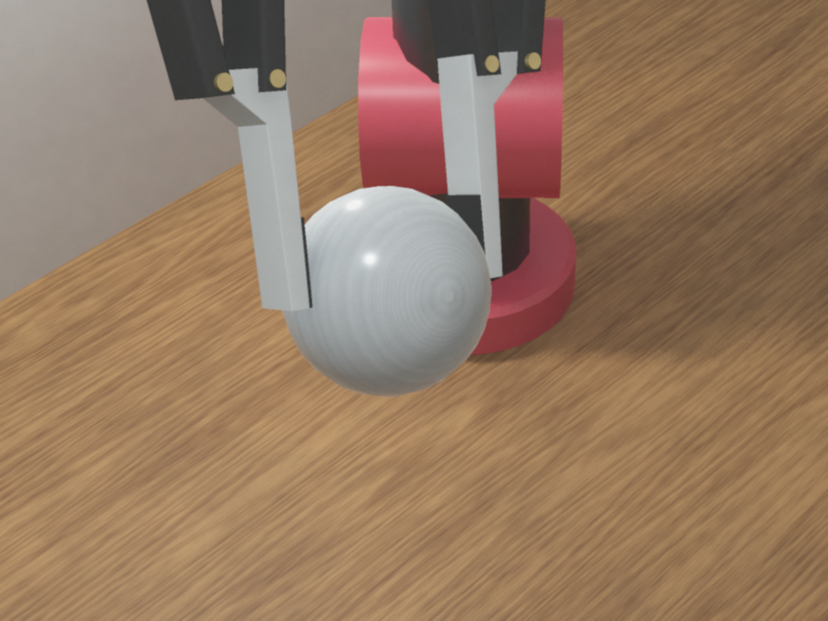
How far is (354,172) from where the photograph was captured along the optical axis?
3.648 ft

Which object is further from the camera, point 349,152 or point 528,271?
point 349,152

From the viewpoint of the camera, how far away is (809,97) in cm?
116.4

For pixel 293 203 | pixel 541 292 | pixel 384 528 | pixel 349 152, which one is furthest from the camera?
pixel 349 152

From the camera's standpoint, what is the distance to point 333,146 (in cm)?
113.8

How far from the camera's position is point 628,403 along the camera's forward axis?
92.7cm

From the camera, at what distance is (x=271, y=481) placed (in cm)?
89.0

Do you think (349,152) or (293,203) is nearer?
(293,203)

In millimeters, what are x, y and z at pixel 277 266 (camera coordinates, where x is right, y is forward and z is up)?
(-35, 409, 11)

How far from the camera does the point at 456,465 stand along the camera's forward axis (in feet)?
2.934

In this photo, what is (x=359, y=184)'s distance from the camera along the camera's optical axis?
1102 mm

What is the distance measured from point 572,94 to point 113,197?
34.9 centimetres

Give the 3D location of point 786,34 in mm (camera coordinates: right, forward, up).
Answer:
(286, 1231, 212)

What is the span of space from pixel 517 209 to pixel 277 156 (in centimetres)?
54.6

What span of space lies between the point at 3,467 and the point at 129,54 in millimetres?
275

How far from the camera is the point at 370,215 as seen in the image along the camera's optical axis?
413mm

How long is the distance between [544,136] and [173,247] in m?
0.296

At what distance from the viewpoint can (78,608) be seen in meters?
0.826

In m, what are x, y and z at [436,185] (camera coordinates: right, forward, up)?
(0.013, 0.904, 0.071)

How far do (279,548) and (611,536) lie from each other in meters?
0.176

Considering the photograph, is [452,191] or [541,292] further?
[541,292]

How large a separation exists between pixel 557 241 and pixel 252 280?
197 millimetres

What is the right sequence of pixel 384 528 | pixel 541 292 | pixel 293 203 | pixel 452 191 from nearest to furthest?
pixel 293 203 → pixel 452 191 → pixel 384 528 → pixel 541 292
